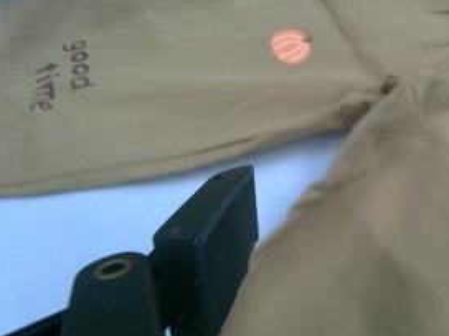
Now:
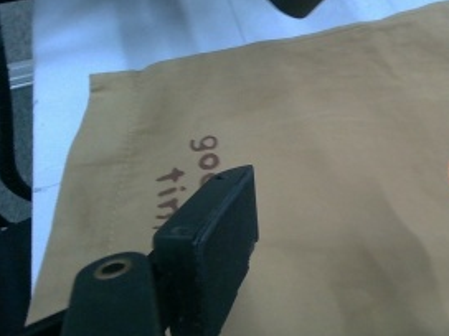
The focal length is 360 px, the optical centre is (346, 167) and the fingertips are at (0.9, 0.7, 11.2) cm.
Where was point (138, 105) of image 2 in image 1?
[11, 19]
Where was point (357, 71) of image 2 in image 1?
out of view
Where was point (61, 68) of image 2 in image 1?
out of view
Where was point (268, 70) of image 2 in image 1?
out of view
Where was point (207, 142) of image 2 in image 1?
[77, 44]
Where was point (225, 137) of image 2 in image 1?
[92, 40]
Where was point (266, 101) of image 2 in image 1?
[125, 12]
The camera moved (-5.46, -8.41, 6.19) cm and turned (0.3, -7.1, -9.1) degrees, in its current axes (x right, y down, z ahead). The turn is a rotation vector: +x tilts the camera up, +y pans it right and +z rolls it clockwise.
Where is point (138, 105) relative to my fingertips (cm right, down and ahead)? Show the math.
Match in image 1: (11, 19)
Lens distortion: small
Without the rotation = (11, 19) rotated by (-0.3, 7.1, 9.1) degrees = (110, -8)
Parallax in y = -8 - 105 = -113 px
Pixels from centre = -8 - 167 = -175 px
Depth = (focal length × move down - pixels from centre × move ahead) / parallax = (360 × (-8.41) - (-175) × 6.19) / (-113) = (-3027.6 - (-1083.25)) / (-113) = -1944.35 / (-113) = 17.2 cm
Right of the camera = (x - centre x) × depth / focal length = (138 - 346) × 17.2 / 360 = -9.9 cm
Down from the camera = (y - centre y) × depth / focal length = (105 - 167) × 17.2 / 360 = -3.0 cm
Offset = (right, down, depth) - fingertips = (-9.9, -3.0, 17.2) - (0.9, 0.7, 11.2) = (-10.8, -3.7, 6.0) cm
Between the fingers? no
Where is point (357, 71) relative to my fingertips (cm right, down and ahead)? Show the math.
Match in image 1: out of view, so can't triangulate
Depth ≈ 19.4 cm
Right of the camera = (x - centre x) × depth / focal length = (357 - 346) × 19.4 / 360 = 0.6 cm
Down from the camera = (y - centre y) × depth / focal length = (71 - 167) × 19.4 / 360 = -5.2 cm
Offset = (right, down, depth) - fingertips = (0.6, -5.2, 19.4) - (0.9, 0.7, 11.2) = (-0.3, -5.9, 8.2) cm
Between the fingers? no
